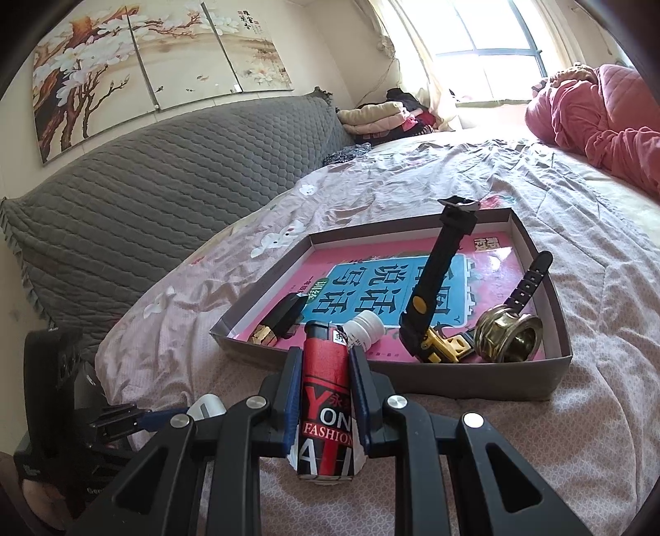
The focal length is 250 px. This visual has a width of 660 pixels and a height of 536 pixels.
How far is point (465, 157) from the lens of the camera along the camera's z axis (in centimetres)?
57.6

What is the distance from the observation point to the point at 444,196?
0.414 meters

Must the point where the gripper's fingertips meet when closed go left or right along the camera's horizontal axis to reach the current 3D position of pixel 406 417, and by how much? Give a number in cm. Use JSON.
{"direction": "right", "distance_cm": 2.3}

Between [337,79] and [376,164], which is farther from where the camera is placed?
[337,79]

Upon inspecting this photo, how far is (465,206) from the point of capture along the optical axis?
0.105m

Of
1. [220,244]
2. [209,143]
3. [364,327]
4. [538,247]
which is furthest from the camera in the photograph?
[209,143]

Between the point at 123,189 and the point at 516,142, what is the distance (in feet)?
4.218

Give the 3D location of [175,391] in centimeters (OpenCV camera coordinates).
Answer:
(-17.3, 11.6, 23.4)

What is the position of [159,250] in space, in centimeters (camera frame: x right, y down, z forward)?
(-54.5, -12.3, 68.4)

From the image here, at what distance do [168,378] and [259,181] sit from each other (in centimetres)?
99.0

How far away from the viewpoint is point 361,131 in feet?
5.461

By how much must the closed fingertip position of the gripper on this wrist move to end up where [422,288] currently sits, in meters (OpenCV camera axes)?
(0.051, -0.036, 0.004)

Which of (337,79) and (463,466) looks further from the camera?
(337,79)

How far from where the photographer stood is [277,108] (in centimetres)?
117.7

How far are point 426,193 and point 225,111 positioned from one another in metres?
1.044

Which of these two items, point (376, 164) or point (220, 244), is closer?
point (220, 244)

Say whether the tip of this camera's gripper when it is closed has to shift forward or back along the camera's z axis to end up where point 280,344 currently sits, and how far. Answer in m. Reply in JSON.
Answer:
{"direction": "forward", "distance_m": 0.111}

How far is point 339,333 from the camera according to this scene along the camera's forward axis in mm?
127

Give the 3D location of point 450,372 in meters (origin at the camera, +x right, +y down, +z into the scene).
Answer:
(0.067, 0.046, 0.121)

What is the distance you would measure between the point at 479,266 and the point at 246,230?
609 mm

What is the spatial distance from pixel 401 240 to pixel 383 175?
0.415 m

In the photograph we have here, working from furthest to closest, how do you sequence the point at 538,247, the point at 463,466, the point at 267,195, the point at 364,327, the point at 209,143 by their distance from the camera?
1. the point at 267,195
2. the point at 209,143
3. the point at 538,247
4. the point at 364,327
5. the point at 463,466

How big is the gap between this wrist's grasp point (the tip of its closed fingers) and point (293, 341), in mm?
116

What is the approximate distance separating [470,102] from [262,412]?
10.104 feet

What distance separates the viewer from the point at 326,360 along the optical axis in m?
0.111

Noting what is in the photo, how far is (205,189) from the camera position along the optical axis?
32.62 inches

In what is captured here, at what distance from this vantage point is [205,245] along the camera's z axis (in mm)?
792
